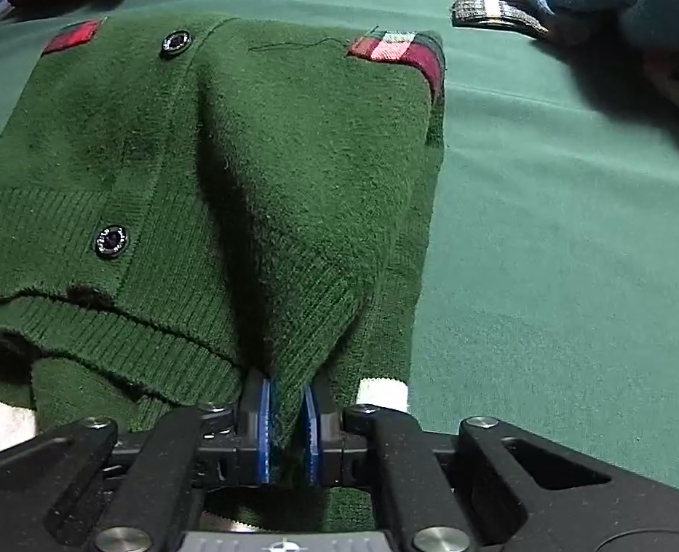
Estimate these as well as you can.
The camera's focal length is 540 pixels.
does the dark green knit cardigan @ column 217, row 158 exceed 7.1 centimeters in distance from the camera yes
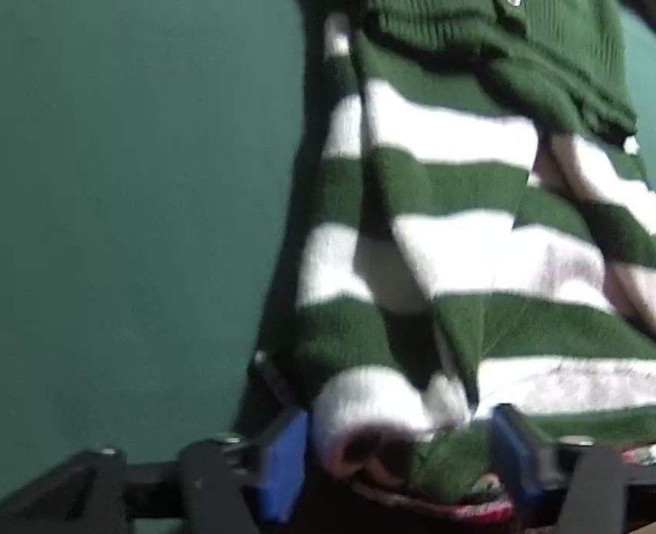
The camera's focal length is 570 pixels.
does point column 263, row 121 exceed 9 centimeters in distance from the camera yes
